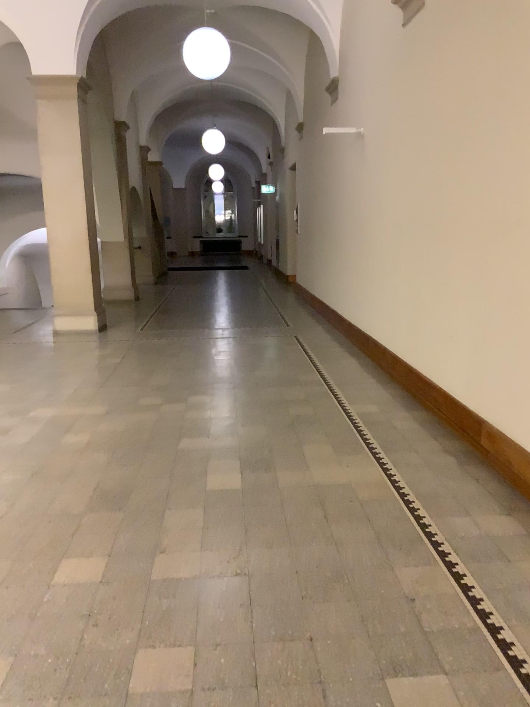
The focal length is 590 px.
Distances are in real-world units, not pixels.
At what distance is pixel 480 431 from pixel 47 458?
8.60 feet

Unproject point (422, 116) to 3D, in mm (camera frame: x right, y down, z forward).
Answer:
(1225, -1775, 4555)

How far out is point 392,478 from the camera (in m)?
3.29

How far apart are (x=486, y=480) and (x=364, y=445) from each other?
2.67 ft

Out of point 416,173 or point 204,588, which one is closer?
point 204,588

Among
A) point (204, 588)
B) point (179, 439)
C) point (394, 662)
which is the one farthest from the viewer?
point (179, 439)

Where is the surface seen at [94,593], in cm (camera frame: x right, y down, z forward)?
(-66, 96, 229)

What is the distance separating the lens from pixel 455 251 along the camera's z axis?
3959 millimetres

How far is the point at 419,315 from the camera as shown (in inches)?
187

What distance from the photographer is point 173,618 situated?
2.14 m

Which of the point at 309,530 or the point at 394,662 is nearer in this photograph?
the point at 394,662

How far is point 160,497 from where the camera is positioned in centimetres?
310

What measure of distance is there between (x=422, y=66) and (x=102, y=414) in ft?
11.8

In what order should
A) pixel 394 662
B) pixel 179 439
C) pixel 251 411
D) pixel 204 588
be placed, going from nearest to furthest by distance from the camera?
pixel 394 662 < pixel 204 588 < pixel 179 439 < pixel 251 411

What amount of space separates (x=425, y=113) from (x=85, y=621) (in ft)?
13.4

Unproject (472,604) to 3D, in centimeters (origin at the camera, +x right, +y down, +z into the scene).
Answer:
(78, 97, 220)

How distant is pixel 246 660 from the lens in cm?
194

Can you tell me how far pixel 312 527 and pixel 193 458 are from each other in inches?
42.1

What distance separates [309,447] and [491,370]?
120 centimetres

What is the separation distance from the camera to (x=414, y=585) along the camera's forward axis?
232cm

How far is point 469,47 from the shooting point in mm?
3684

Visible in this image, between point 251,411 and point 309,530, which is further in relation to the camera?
point 251,411

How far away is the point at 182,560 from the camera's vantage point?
2.52 m
